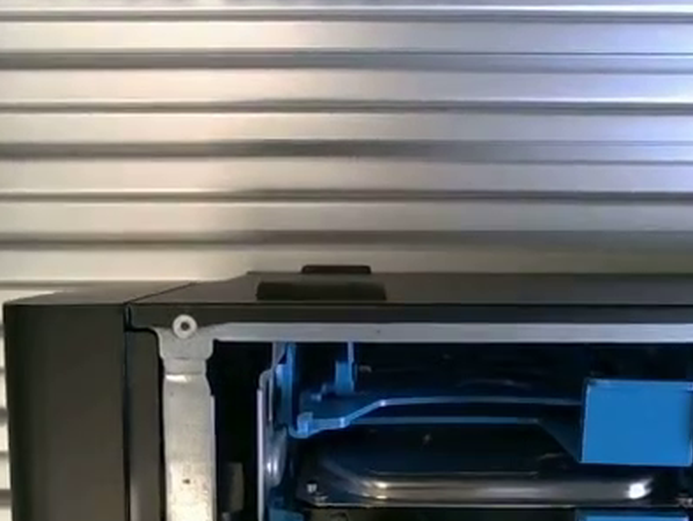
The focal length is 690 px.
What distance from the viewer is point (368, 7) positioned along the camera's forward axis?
31.4 cm

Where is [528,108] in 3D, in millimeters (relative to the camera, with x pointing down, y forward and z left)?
(-68, 315, -82)

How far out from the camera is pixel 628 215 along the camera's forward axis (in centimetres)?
31.6

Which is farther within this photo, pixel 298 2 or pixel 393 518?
pixel 298 2

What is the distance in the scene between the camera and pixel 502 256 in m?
0.318

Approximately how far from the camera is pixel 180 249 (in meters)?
0.317

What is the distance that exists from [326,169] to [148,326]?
18.2 centimetres

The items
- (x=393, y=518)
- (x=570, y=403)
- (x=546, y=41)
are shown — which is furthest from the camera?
(x=546, y=41)

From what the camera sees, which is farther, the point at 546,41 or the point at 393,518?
the point at 546,41

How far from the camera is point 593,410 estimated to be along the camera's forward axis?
15.8cm

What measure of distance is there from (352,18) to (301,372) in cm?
18.6

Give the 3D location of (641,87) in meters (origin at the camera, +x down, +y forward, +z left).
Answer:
(-0.078, 0.315, -0.132)

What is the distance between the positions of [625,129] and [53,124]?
258mm

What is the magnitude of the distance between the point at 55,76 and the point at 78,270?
8.7 cm

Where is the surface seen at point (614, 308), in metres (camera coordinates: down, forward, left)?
(0.010, 0.146, -0.057)

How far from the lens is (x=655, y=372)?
6.51 inches

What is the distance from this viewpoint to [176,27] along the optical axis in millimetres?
315

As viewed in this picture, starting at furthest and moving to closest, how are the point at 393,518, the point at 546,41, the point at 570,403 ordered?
the point at 546,41 → the point at 570,403 → the point at 393,518

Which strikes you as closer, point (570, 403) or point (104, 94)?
point (570, 403)

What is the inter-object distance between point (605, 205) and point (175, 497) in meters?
0.243

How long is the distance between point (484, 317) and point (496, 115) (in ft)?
0.627

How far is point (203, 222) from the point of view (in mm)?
317

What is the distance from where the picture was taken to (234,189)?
316 millimetres
